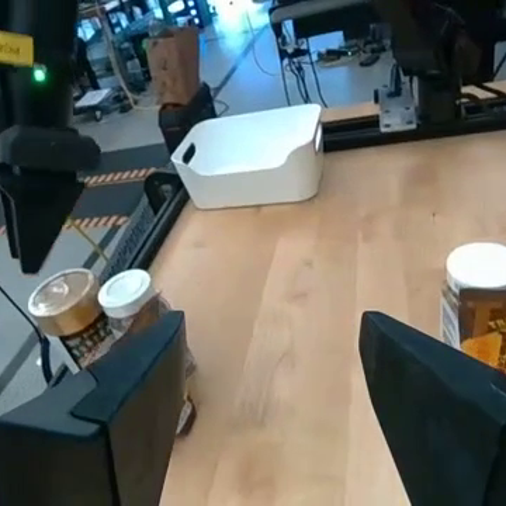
the round white lid at (128, 290) grip opening	0.041 meters.
camera range to the round white lid at (128, 290)	0.359 meters.
